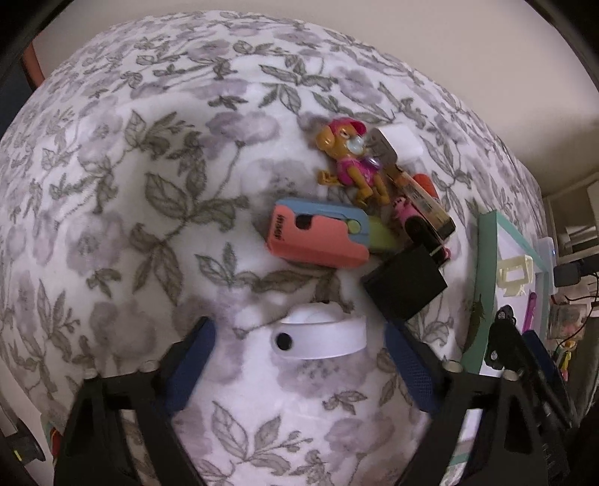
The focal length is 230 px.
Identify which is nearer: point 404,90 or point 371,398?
point 371,398

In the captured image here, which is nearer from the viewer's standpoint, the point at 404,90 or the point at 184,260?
the point at 184,260

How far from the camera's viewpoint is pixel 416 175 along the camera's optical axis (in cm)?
18.8

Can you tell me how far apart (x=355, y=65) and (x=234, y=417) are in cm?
41.6

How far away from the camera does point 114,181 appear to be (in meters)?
0.143

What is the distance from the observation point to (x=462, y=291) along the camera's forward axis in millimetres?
191

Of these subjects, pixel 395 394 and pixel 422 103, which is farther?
pixel 422 103

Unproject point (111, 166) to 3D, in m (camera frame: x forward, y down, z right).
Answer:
(0.144, -0.082, -0.169)

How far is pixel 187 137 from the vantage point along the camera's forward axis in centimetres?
16.3

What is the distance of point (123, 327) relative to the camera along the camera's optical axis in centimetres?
12.6

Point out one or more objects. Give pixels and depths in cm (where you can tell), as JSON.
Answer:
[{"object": "white ring", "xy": [322, 335]}, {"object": "floral bed cover", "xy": [150, 187], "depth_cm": 15.0}]

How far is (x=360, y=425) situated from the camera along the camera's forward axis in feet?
0.478

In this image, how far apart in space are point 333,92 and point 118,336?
307 millimetres

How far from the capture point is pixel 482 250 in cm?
19.9

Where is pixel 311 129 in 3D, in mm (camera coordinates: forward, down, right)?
(189, -118, 12)

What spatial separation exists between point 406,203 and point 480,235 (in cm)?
14.1

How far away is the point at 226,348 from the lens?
0.141 meters

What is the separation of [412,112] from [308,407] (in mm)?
342
